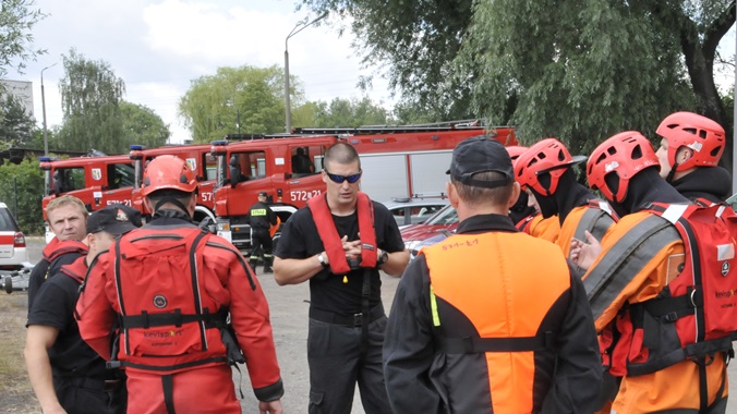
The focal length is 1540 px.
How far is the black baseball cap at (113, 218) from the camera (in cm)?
590.0
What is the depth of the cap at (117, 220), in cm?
590.0
